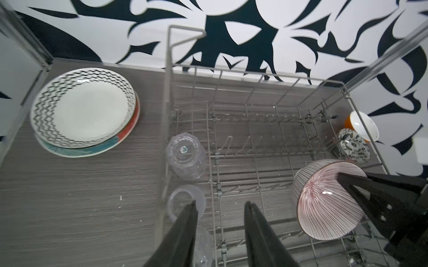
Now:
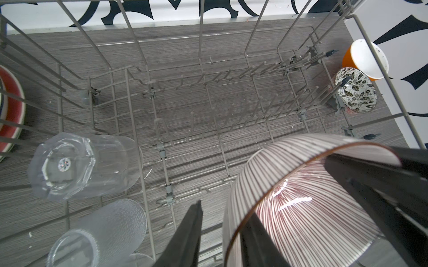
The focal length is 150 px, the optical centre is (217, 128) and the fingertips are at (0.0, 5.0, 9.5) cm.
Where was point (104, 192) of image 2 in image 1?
[194, 173]
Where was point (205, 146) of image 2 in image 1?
[240, 164]
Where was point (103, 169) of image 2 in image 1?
[199, 158]
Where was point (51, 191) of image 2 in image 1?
[175, 162]
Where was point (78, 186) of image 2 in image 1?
[190, 162]
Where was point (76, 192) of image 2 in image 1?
[188, 166]
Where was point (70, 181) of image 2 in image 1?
[185, 160]
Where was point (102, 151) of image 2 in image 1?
[200, 148]
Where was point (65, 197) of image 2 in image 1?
[181, 167]
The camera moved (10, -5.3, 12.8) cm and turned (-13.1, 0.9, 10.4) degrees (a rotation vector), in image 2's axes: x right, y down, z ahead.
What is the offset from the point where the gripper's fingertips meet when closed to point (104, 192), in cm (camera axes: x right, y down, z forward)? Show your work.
Match in image 1: (194, 173)
Lens distortion: small
With the camera's turn undone = (194, 173) rotated by (13.1, -0.9, -10.4) degrees = (198, 141)
Shift in x = 198 − 104 = 94 px
Pixels from centre = 198 − 217 = -19 px
Depth = (focal length × move right − pixels from centre × move ahead) ÷ shift = (150 × 10 − (-19) × 12.8) ÷ 94 = (1500 − (-243.2)) ÷ 94 = 1743.2 ÷ 94 = 18.5 cm
Right of the camera ≈ -14.1 cm
Down from the camera ≈ 7.4 cm
Offset = (right, down, depth) − fingertips = (-14.1, 7.4, 18.5) − (0.0, 5.0, 9.5) = (-14.1, 2.4, 9.0) cm
Between the fingers? no
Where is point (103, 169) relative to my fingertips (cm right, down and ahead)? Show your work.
Match in image 1: (199, 158)
Lens distortion: small
With the camera's turn undone = (199, 158) rotated by (13.1, -0.9, -10.4) degrees = (200, 126)
Shift in x = 200 − 103 = 97 px
Pixels from centre = 200 − 217 = -17 px
Depth = (focal length × move right − pixels from centre × move ahead) ÷ shift = (150 × 10 − (-17) × 12.8) ÷ 97 = (1500 − (-217.6)) ÷ 97 = 1717.6 ÷ 97 = 17.7 cm
Right of the camera ≈ -13.6 cm
Down from the camera ≈ 4.6 cm
Offset = (right, down, depth) − fingertips = (-13.6, 4.6, 17.7) − (0.0, 5.0, 9.5) = (-13.6, -0.4, 8.2) cm
Between the fingers? no
